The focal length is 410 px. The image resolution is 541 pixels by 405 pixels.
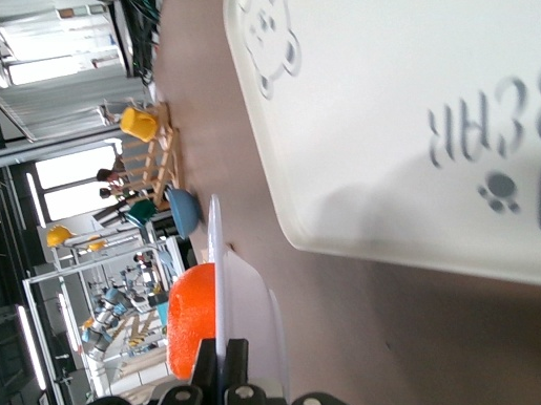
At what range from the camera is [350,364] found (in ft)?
1.324

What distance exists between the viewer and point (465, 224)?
0.214 metres

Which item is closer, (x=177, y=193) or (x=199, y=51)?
(x=199, y=51)

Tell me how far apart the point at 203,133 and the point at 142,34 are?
396mm

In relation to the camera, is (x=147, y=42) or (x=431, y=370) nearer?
(x=431, y=370)

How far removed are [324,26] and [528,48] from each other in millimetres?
152

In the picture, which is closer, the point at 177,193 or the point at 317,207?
the point at 317,207

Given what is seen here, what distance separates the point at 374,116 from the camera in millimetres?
260

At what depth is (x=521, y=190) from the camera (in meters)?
0.180

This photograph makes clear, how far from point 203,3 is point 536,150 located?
48.2 cm

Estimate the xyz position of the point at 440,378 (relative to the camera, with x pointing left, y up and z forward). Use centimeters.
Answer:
(-11.2, -11.7, 27.0)

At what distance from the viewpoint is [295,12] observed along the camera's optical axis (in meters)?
0.314

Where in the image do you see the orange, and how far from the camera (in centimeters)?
[191, 316], 20.8 centimeters

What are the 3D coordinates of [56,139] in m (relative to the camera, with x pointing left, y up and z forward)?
(0.685, 0.203, 1.267)

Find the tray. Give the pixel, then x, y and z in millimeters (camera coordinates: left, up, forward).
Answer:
(417,96), at (-78, 57, 222)

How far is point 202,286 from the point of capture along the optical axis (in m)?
0.218

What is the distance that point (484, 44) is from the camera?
17.7cm

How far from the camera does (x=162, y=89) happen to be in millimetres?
1046

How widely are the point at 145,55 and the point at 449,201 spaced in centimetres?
102.3
